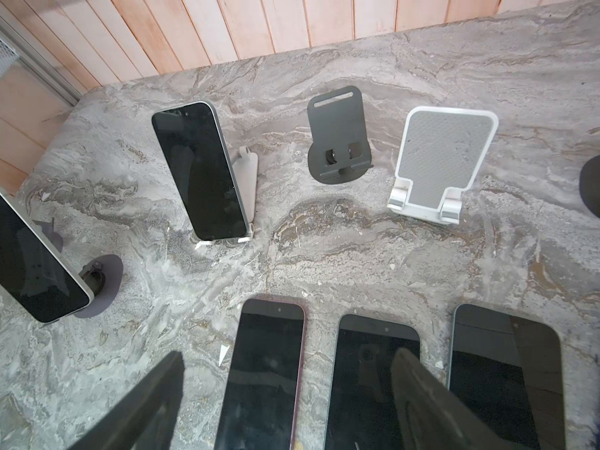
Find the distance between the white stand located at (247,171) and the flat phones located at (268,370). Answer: Around 23.4 centimeters.
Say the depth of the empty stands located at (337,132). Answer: Looks like 27.7 centimeters.
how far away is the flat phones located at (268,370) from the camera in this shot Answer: 24.1 centimeters, roughly.
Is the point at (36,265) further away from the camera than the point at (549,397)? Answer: Yes
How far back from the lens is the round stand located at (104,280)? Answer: Estimated at 33.9 centimeters.
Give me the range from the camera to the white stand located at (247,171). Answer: Close to 35.3 centimeters.
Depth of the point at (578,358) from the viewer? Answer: Estimated at 20.8 centimeters.
